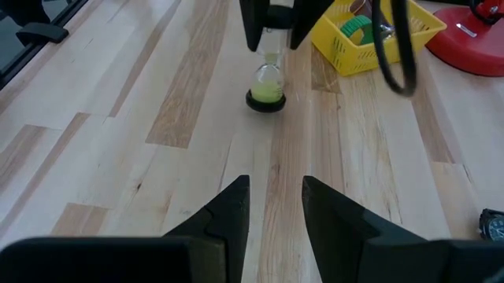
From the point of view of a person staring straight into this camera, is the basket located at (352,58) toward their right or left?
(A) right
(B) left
(B) left
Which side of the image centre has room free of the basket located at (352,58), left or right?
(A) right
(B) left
(B) left
